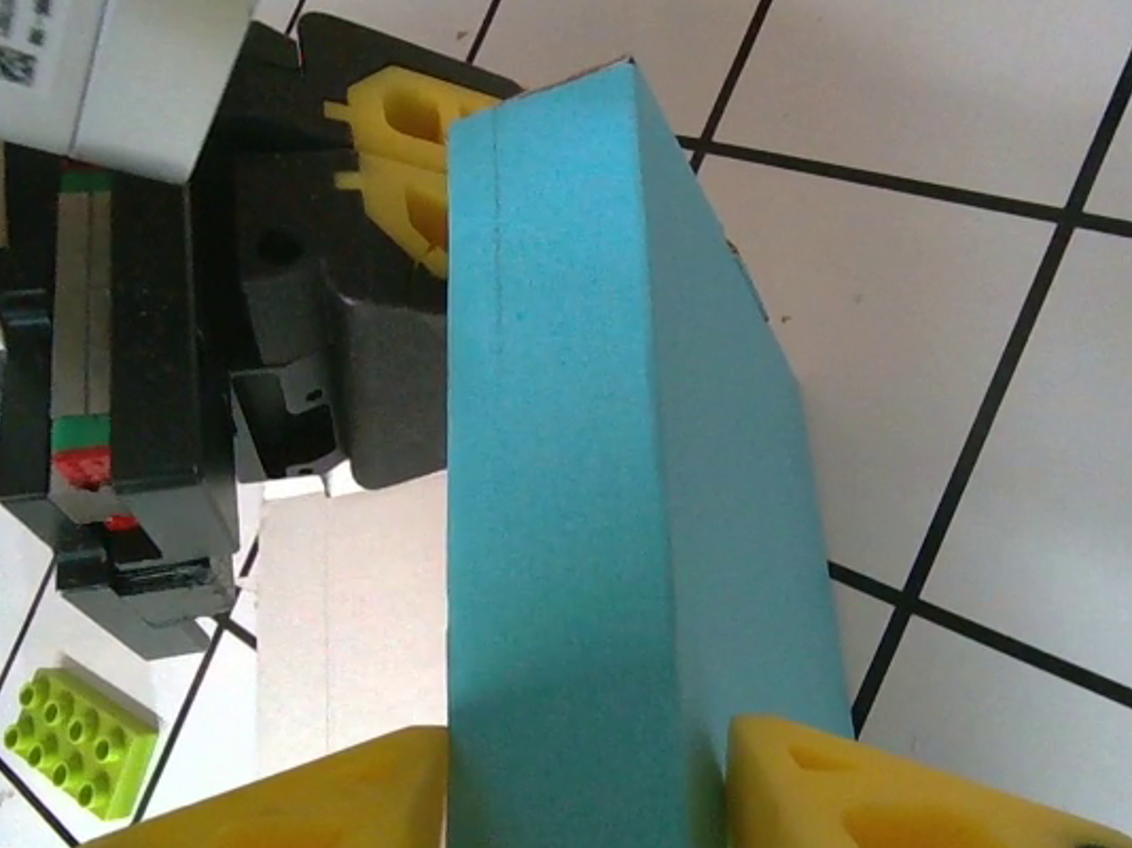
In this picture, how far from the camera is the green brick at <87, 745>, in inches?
11.7
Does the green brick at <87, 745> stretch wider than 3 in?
no
